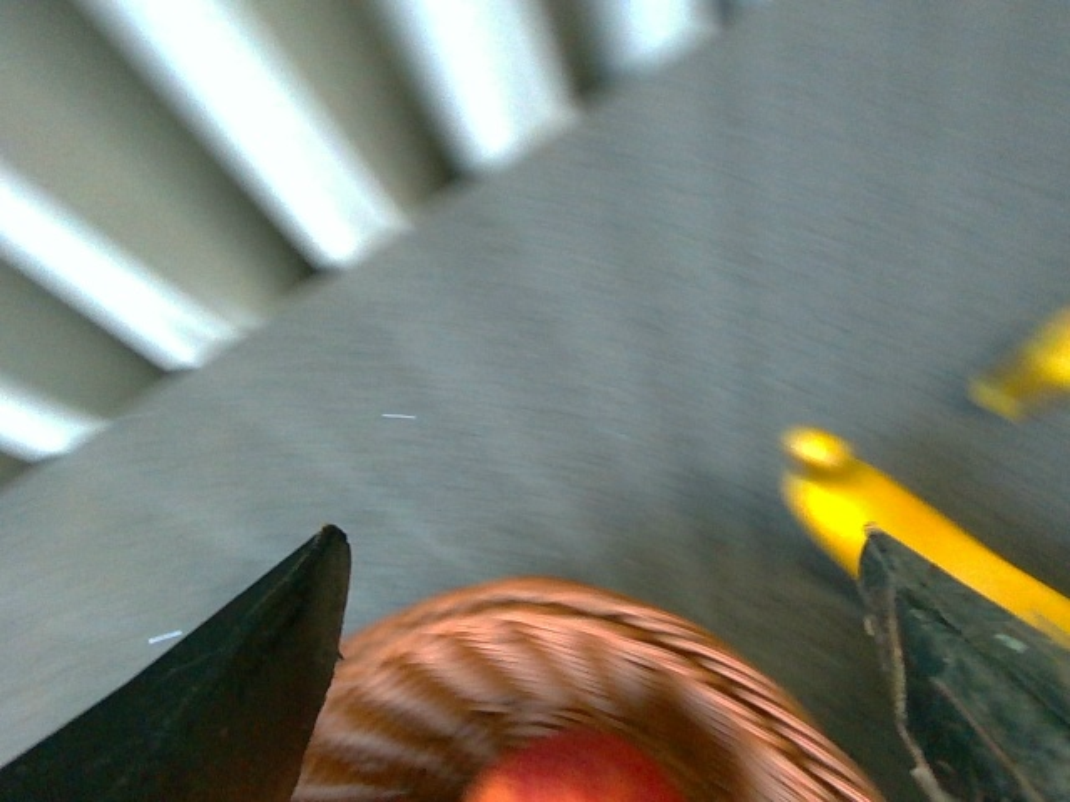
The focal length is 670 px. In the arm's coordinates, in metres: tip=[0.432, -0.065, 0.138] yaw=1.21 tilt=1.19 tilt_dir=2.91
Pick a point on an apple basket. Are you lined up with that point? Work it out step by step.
Apple basket: pixel (480, 669)
Spot straight below the gripper: (697, 743)
Error right in the picture ≈ -0.077 m
Error up in the picture ≈ 0.030 m
Picture right, in the arm's axes = (cos(yaw), sin(yaw)) = (cos(1.21), sin(1.21)) = (0.353, 0.936)
Picture up, in the arm's axes = (-sin(yaw), cos(yaw)) = (-0.936, 0.353)
Move = error right * picture right + error up * picture up = -0.077 * (0.353, 0.936) + 0.030 * (-0.936, 0.353) = (-0.055, -0.061) m
Goal = tip + move = (0.432, -0.065) + (-0.055, -0.061) = (0.377, -0.126) m
Distance to move = sqrt((-0.055)^2 + (-0.061)^2) = 0.082 m
Lined up (within 0.02 m)? 0.082 >= 0.02, so no
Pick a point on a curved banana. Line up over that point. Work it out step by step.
Curved banana: pixel (838, 493)
Spot straight below the gripper: (697, 743)
Error right in the picture ≈ 0.061 m
Error up in the picture ≈ 0.071 m
Picture right, in the arm's axes = (cos(yaw), sin(yaw)) = (cos(1.21), sin(1.21)) = (0.353, 0.936)
Picture up, in the arm's axes = (-sin(yaw), cos(yaw)) = (-0.936, 0.353)
Move = error right * picture right + error up * picture up = 0.061 * (0.353, 0.936) + 0.071 * (-0.936, 0.353) = (-0.045, 0.082) m
Goal = tip + move = (0.432, -0.065) + (-0.045, 0.082) = (0.387, 0.017) m
Distance to move = sqrt((-0.045)^2 + 0.082^2) = 0.094 m
Already lined up (within 0.02 m)? 0.094 >= 0.02, so no
